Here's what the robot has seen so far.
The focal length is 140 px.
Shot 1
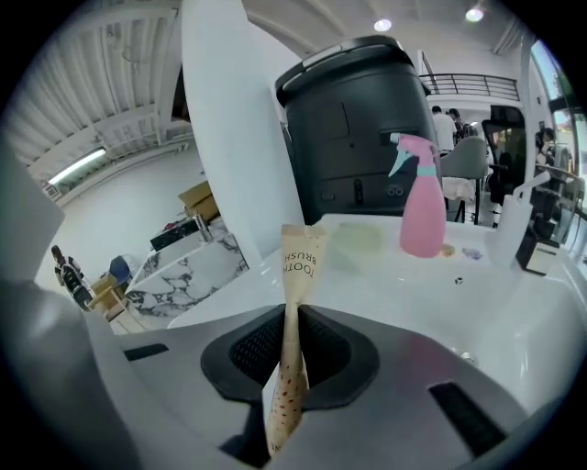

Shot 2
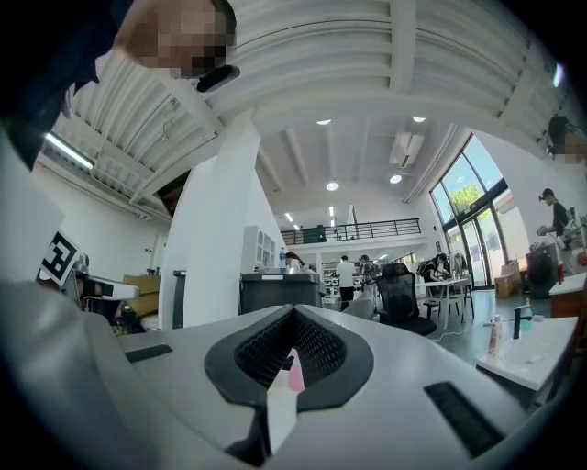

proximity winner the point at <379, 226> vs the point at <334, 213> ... the point at <379, 226>
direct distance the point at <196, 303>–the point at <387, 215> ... 278.5 inches
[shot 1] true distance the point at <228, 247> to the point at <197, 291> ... 8.4 inches
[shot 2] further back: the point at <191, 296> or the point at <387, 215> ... the point at <387, 215>
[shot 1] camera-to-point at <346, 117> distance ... 13.3 inches
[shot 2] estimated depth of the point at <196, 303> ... 22.9 inches
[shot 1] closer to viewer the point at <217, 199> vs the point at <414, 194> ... the point at <414, 194>
